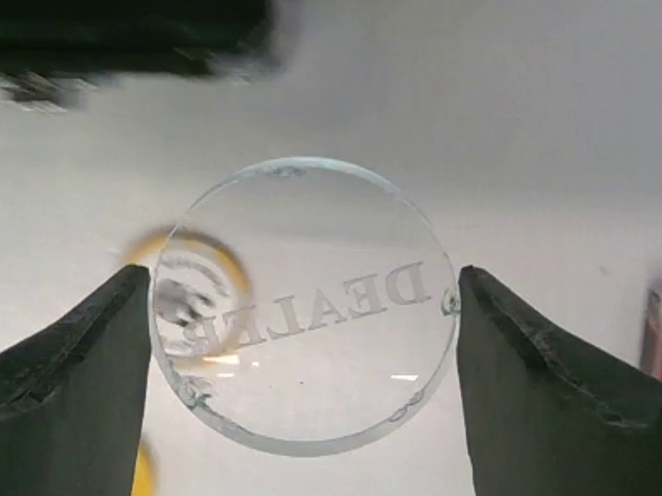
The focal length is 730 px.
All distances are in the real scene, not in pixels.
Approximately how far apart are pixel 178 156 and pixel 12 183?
49mm

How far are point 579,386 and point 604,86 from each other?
5.43 inches

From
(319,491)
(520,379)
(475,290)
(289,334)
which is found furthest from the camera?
(319,491)

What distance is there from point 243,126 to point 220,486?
0.114 meters

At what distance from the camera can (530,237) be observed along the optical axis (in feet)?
0.700

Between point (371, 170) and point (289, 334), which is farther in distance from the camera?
point (371, 170)

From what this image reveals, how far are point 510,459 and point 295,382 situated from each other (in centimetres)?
5.9

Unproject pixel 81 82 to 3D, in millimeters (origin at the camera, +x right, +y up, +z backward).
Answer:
(-58, 38, -163)

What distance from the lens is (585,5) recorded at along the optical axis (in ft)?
0.642

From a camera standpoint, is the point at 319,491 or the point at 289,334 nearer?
the point at 289,334

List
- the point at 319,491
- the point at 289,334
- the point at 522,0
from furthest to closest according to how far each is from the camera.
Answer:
the point at 319,491 > the point at 522,0 > the point at 289,334

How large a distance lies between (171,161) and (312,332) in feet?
0.251

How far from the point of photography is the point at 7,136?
20.0 centimetres

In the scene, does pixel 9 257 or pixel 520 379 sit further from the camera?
pixel 9 257

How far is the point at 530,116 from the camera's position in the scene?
0.668 ft

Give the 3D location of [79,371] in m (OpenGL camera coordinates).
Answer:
(-0.033, -0.016, -0.095)

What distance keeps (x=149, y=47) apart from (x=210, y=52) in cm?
1.3

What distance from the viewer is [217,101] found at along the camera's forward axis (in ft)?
0.655

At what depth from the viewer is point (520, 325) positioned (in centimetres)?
11.0

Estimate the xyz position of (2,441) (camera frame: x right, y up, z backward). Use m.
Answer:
(-0.032, -0.019, -0.072)

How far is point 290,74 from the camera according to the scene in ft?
0.650

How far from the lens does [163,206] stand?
0.207 meters

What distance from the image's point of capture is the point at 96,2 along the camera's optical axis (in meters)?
0.165
